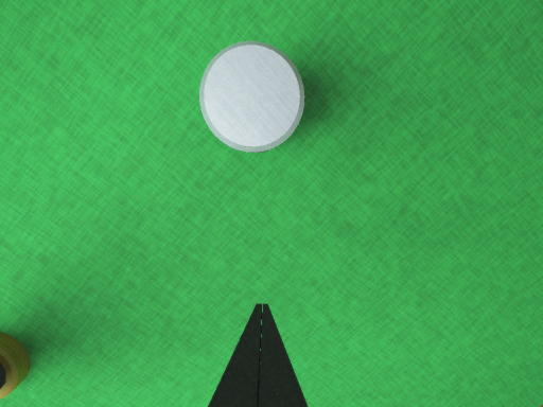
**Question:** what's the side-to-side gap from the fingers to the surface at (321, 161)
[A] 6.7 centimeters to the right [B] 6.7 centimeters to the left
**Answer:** [A] 6.7 centimeters to the right

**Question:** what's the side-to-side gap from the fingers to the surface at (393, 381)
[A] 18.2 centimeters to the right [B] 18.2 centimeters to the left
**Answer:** [A] 18.2 centimeters to the right

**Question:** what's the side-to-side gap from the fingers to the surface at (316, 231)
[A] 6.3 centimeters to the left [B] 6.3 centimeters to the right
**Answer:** [B] 6.3 centimeters to the right

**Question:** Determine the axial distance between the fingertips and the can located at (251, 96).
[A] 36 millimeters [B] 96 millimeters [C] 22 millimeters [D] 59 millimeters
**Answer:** [A] 36 millimeters

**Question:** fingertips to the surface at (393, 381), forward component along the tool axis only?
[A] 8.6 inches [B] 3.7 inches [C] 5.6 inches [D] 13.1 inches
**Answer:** [C] 5.6 inches

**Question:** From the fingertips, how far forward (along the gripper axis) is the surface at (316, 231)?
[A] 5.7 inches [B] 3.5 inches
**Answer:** [A] 5.7 inches

